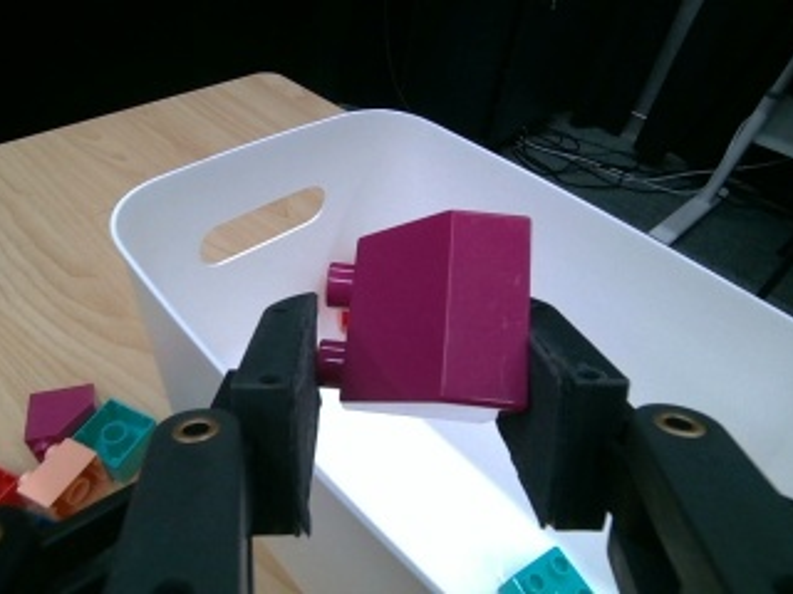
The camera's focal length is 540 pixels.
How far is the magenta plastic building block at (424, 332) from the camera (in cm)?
9.2
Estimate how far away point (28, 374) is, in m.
0.328
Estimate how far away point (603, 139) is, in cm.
212.1
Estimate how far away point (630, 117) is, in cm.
213.4
